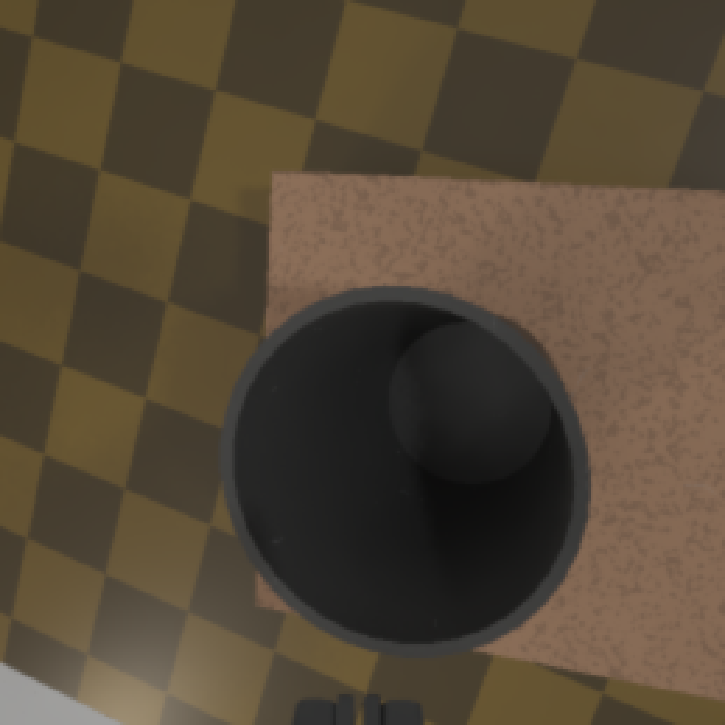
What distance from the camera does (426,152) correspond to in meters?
0.29

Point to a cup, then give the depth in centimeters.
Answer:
(407,471), 23.9 centimeters

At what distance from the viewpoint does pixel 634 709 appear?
298mm

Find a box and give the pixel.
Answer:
(670, 393)

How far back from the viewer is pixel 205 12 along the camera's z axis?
0.31m

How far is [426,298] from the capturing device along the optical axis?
0.16 m

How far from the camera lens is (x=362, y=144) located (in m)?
0.30

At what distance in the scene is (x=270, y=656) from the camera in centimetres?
34.2
